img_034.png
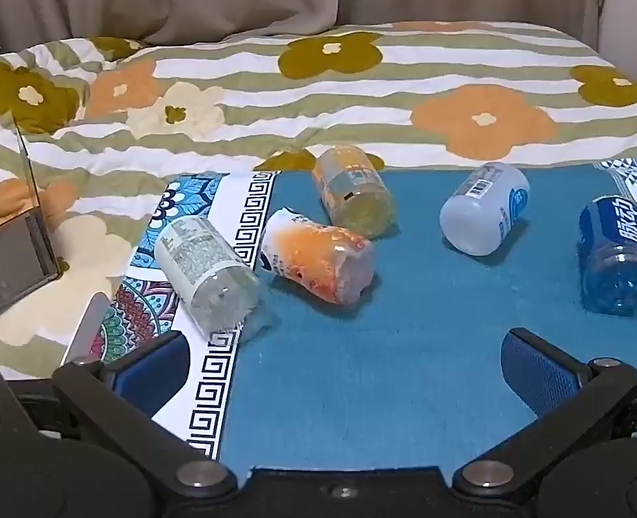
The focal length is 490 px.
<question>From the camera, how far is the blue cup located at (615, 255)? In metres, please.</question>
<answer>The distance between the lens and the blue cup located at (615, 255) is 0.329 m.</answer>
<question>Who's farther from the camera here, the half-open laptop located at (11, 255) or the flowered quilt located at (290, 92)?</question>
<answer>Checking the half-open laptop located at (11, 255) against the flowered quilt located at (290, 92), the farther from the camera turns out to be the flowered quilt.</answer>
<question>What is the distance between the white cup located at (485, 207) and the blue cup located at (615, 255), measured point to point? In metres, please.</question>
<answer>The white cup located at (485, 207) and the blue cup located at (615, 255) sit about 0.117 m from each other.</answer>
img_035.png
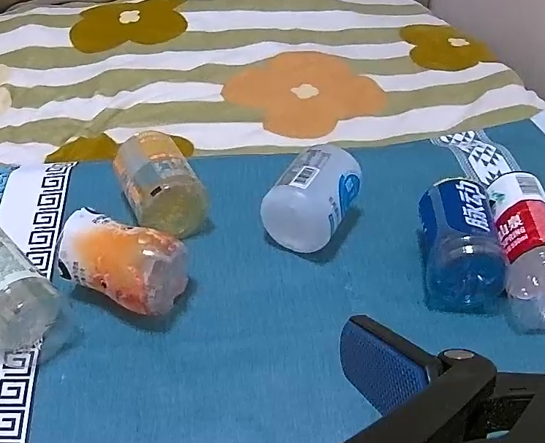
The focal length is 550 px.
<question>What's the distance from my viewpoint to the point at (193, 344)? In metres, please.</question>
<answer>The distance from the camera to the point at (193, 344) is 0.375 m.</answer>
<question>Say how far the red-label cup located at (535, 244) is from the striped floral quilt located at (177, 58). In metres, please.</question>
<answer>The distance from the red-label cup located at (535, 244) to the striped floral quilt located at (177, 58) is 0.839 m.</answer>
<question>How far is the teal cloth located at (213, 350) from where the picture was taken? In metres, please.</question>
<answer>The picture puts the teal cloth located at (213, 350) at a depth of 0.372 m.</answer>
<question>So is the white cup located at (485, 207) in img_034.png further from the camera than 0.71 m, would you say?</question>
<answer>Nope.</answer>
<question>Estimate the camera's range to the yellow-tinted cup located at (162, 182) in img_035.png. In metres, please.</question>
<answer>The camera depth at the yellow-tinted cup located at (162, 182) in img_035.png is 0.411 m.</answer>
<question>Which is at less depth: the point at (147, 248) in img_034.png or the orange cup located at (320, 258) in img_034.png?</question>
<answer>Depth-wise, of the point at (147, 248) in img_034.png and the orange cup located at (320, 258) in img_034.png, the nearer is the orange cup located at (320, 258) in img_034.png.</answer>
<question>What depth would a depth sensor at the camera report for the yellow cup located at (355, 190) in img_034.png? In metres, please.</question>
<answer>From the look of it, the yellow cup located at (355, 190) in img_034.png is 0.421 m from the camera.</answer>
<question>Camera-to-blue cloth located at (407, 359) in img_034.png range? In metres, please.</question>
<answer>From the look of it, the blue cloth located at (407, 359) in img_034.png is 0.364 m from the camera.</answer>
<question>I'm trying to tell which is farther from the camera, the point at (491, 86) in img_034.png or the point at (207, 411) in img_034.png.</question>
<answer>In terms of distance to the camera, between the point at (491, 86) in img_034.png and the point at (207, 411) in img_034.png the larger belongs to the point at (491, 86) in img_034.png.</answer>
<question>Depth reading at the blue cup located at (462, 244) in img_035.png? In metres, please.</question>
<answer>From where the picture was taken, the blue cup located at (462, 244) in img_035.png is about 0.376 m away.</answer>
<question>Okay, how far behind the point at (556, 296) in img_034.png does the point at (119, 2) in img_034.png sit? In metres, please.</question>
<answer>The point at (119, 2) in img_034.png is more remote from the camera than the point at (556, 296) in img_034.png by 0.979 m.</answer>
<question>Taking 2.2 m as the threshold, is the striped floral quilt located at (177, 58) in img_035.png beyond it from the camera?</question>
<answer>Nope.</answer>
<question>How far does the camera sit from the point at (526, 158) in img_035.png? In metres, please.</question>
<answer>Measured from the camera, the point at (526, 158) in img_035.png is 0.557 m away.</answer>
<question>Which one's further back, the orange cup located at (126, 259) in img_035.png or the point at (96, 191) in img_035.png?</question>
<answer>Checking the orange cup located at (126, 259) in img_035.png against the point at (96, 191) in img_035.png, the farther from the camera turns out to be the point at (96, 191) in img_035.png.</answer>
